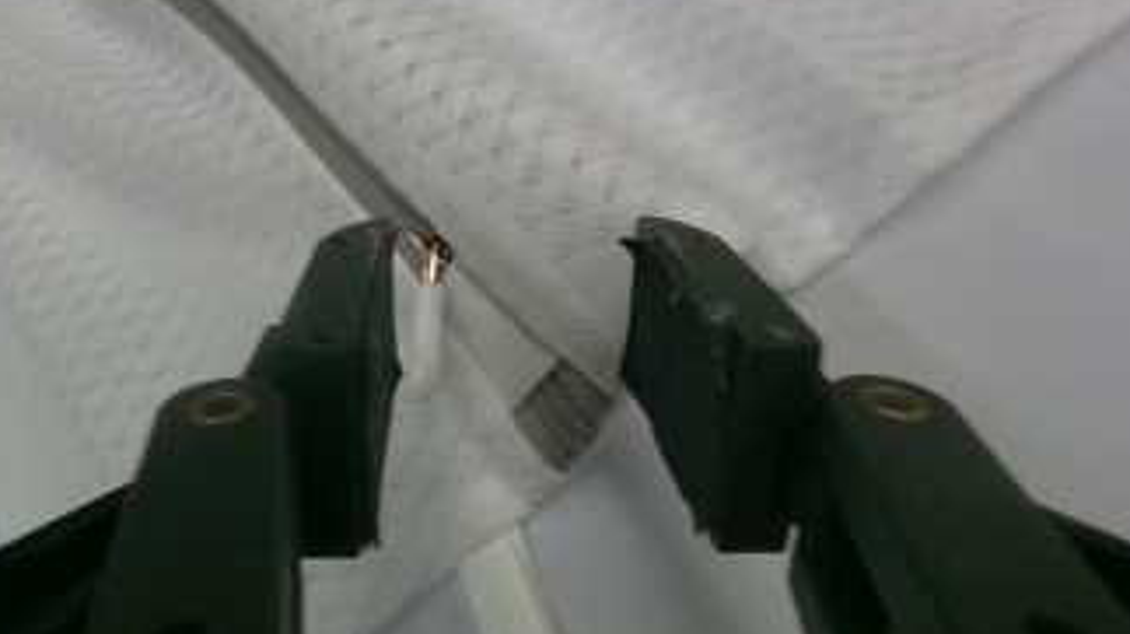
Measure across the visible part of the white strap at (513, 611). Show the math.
Real size ≈ 1.1 cm
Edge pixels: (478, 623), (541, 602)
Size in the image = sqrt((541 - 478)^2 + (623 - 602)^2) = 66 px
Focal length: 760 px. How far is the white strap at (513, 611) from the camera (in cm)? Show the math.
Distance from the camera = focal length * real size / size in the image = 760 * 1.1 / 66 = 12.7 cm
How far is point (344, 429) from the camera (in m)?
0.073
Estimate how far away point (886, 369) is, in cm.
12.9
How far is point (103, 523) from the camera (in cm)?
6.6
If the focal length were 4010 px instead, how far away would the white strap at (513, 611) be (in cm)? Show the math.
Distance from the camera = focal length * real size / size in the image = 4010 * 1.1 / 66 = 66.8 cm
